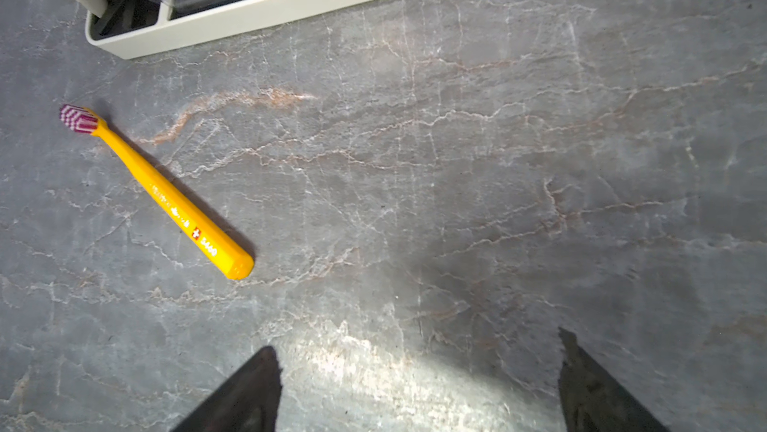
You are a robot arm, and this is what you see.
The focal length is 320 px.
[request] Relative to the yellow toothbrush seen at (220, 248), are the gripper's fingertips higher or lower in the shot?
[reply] The gripper's fingertips are lower in the shot.
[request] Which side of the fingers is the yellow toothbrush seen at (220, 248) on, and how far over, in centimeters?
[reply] 10.5 centimeters left or so.
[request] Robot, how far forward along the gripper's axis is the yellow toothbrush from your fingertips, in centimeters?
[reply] Roughly 7.5 centimeters.
